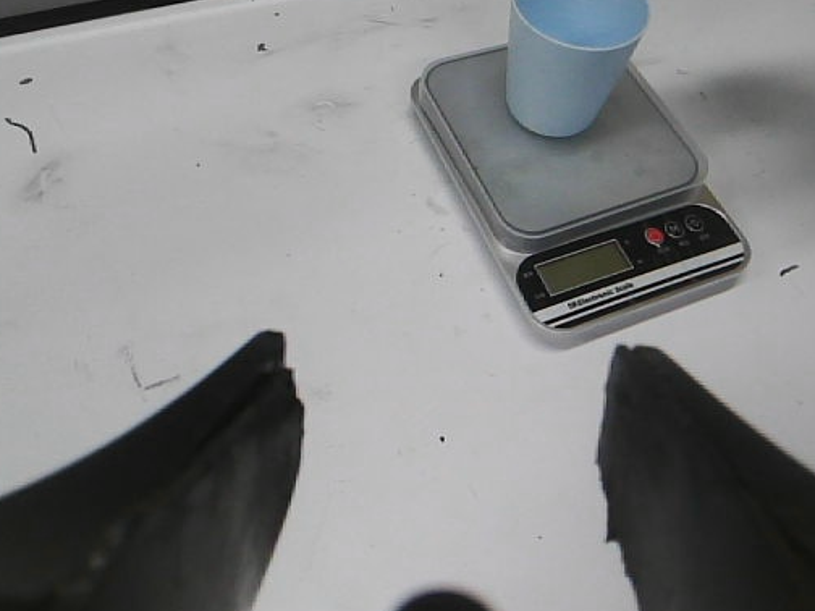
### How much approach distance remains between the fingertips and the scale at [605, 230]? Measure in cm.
33.1 cm

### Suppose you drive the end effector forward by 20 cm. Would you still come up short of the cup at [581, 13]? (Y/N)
Y

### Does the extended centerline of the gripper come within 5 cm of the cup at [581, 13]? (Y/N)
N

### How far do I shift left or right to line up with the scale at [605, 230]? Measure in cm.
Right: 8.5 cm

